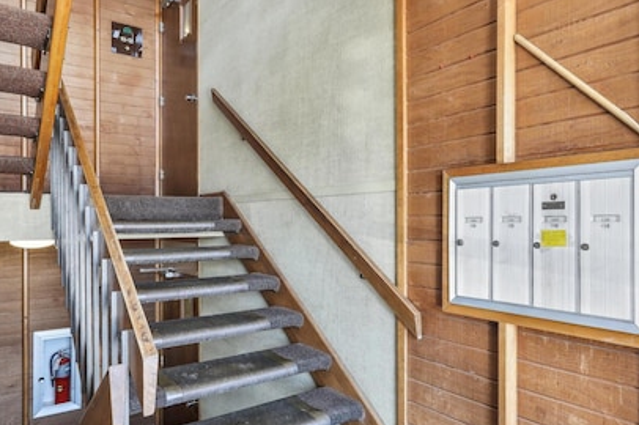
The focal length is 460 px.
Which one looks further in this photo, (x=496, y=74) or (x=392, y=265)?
(x=392, y=265)

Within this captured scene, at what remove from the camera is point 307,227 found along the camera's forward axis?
2.65m

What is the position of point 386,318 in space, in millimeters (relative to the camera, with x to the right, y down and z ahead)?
(303, 495, 2125)

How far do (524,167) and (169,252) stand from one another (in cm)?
194

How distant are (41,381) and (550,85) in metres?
4.51

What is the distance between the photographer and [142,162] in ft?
15.0

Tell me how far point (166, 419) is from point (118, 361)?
337 centimetres

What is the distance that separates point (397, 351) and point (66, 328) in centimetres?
346

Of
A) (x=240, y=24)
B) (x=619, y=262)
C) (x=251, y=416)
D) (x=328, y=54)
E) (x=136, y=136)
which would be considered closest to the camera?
(x=619, y=262)

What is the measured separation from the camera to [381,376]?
2143mm

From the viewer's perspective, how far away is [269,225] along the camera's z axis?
2988mm

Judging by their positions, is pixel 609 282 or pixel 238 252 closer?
pixel 609 282

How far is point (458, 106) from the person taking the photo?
72.5 inches

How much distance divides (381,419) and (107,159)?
3.58m

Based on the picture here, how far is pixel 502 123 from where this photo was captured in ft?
5.45

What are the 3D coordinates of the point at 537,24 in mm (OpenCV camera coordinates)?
(721, -625, 1614)

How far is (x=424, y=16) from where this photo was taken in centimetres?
199

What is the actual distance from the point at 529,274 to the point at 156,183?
3.92m

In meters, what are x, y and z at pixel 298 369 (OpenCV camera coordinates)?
(-0.11, 0.79, 2.26)

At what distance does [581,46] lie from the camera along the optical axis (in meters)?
1.50

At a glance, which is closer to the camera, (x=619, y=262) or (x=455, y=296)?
(x=619, y=262)

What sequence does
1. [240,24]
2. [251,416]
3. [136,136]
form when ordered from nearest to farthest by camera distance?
[251,416], [240,24], [136,136]

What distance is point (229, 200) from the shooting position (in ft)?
11.3
